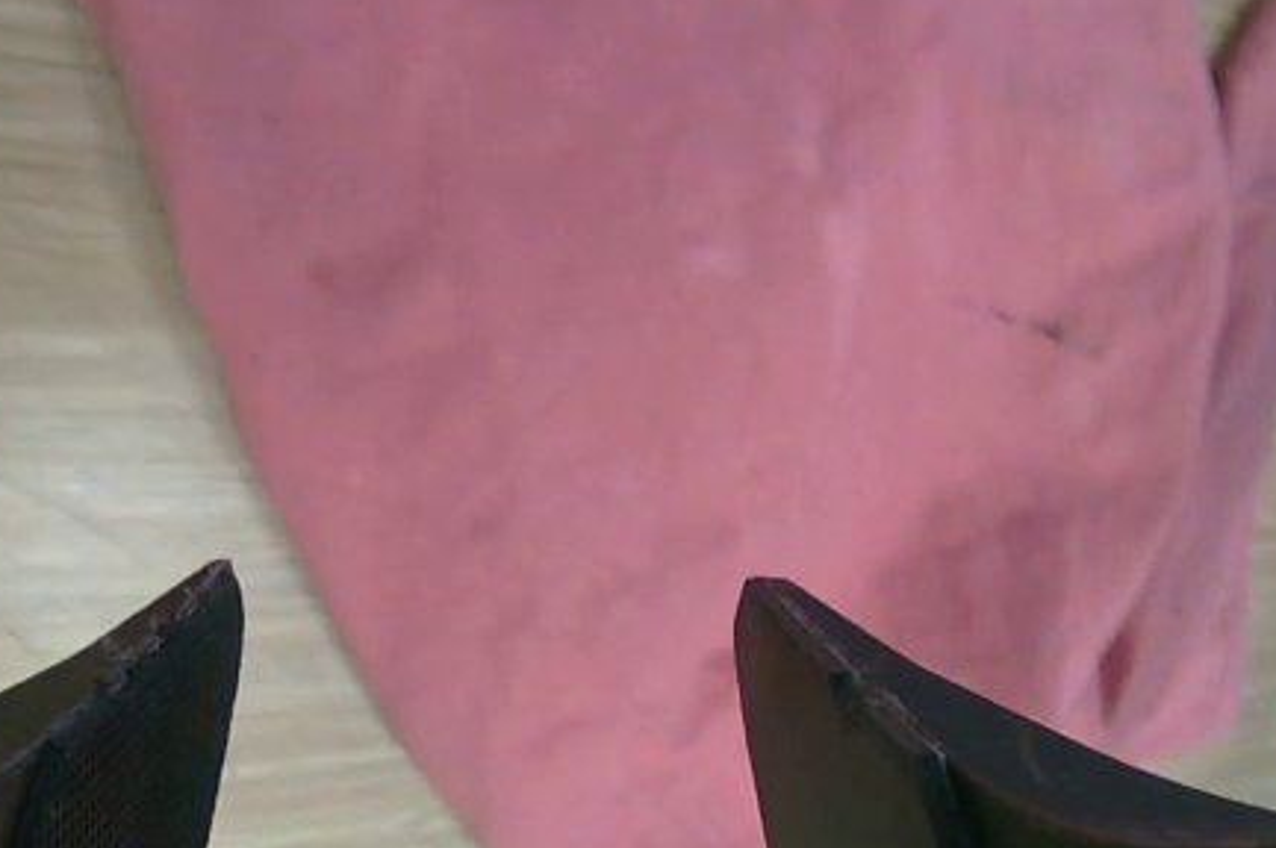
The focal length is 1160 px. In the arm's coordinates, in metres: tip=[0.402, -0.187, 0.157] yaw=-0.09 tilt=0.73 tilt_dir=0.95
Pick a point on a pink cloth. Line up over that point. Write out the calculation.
Pink cloth: pixel (708, 175)
Where the gripper would land: (264, 399)
Error right in the picture ~ 0.107 m
Error up in the picture ~ 0.049 m
Picture right, in the arm's axes = (cos(yaw), sin(yaw)) = (cos(-0.09), sin(-0.09)) = (0.996, -0.090)
Picture up, in the arm's axes = (-sin(yaw), cos(yaw)) = (0.090, 0.996)
Move = error right * picture right + error up * picture up = 0.107 * (0.996, -0.090) + 0.049 * (0.090, 0.996) = (0.111, 0.039) m
Goal = tip + move = (0.402, -0.187) + (0.111, 0.039) = (0.513, -0.148) m
Length of the move = sqrt(0.111**2 + 0.039**2) = 0.118 m
Lined up already (within 0.02 m)? 0.118 >= 0.02, so no
